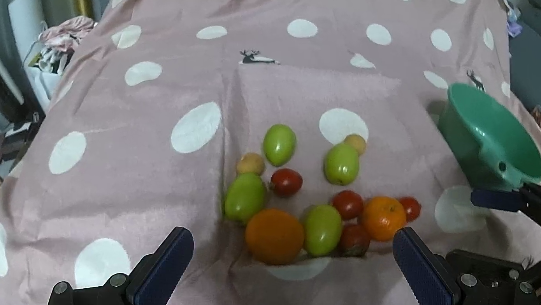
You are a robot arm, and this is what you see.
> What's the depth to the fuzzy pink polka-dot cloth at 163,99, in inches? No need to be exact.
11 in
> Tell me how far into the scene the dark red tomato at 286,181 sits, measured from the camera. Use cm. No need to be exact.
22 cm
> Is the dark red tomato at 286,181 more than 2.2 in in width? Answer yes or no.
no
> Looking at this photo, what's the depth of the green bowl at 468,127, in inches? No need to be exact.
9 in
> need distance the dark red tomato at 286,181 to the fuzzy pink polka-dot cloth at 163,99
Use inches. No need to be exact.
8 in
